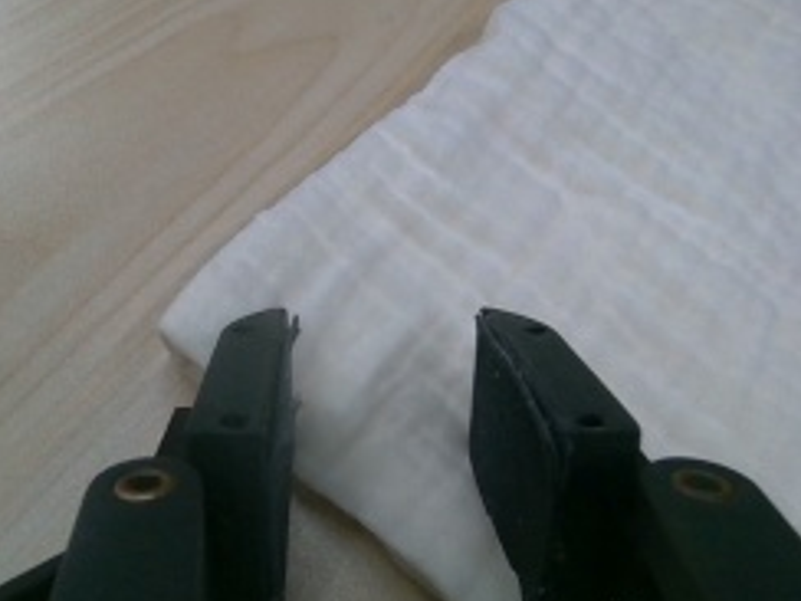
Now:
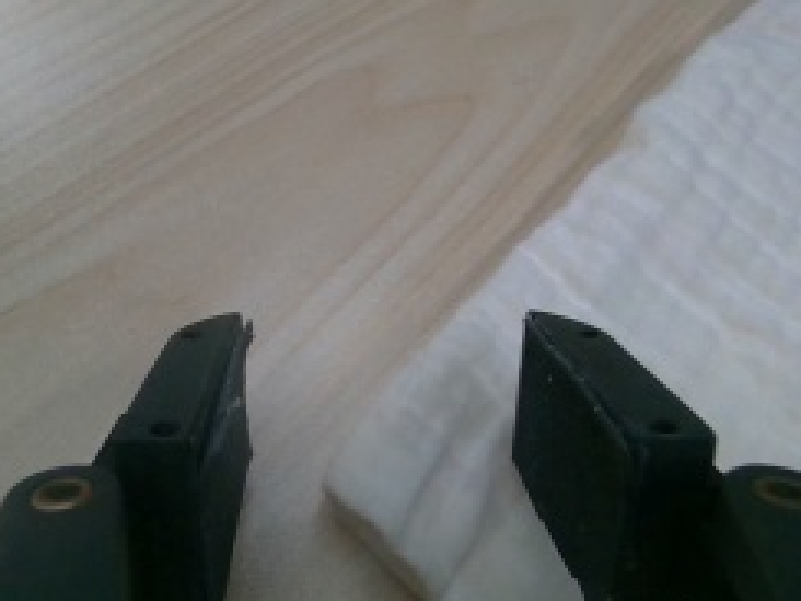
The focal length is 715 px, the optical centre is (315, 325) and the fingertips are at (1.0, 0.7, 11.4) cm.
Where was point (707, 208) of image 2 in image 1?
[554, 86]
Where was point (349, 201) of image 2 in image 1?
[207, 136]
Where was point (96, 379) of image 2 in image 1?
out of view
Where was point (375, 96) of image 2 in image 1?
[238, 41]
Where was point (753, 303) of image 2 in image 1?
[596, 169]
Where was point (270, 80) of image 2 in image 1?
[134, 30]
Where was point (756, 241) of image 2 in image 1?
[602, 114]
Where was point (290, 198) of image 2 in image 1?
[147, 138]
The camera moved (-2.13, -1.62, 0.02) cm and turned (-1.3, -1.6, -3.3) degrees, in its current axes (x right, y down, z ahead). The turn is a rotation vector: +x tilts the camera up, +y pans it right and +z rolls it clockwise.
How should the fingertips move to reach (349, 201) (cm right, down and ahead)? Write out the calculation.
Same point in image 1: (207, 136)
Lens distortion: small
Without the rotation = (207, 136) rotated by (1.3, 1.6, 3.3) degrees = (238, 114)
Parallax in x = 238 - 349 = -111 px
Pixels from centre = 238 - 315 = -77 px
Depth = (focal length × move right - pixels from centre × move ahead) / parallax = (715 × (-2.13) - (-77) × 0.02) / (-111) = (-1522.95 - (-1.54)) / (-111) = -1521.41 / (-111) = 13.7 cm
Right of the camera = (x - centre x) × depth / focal length = (349 - 315) × 13.7 / 715 = 0.7 cm
Down from the camera = (y - centre y) × depth / focal length = (201 - 325) × 13.7 / 715 = -2.4 cm
From the fingertips = (right, down, depth) - fingertips = (0.7, -2.4, 13.7) - (1.0, 0.7, 11.4) = (-0.3, -3.1, 2.3) cm
Between the fingers? no
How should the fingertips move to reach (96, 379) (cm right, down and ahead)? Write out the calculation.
Same point in image 1: out of view, so can't triangulate
Estimated depth ≈ 12.3 cm
Right of the camera = (x - centre x) × depth / focal length = (96 - 315) × 12.3 / 715 = -3.8 cm
Down from the camera = (y - centre y) × depth / focal length = (379 - 325) × 12.3 / 715 = 0.9 cm
From the fingertips = (right, down, depth) - fingertips = (-3.8, 0.9, 12.3) - (1.0, 0.7, 11.4) = (-4.8, 0.2, 0.9) cm
Between the fingers? maybe
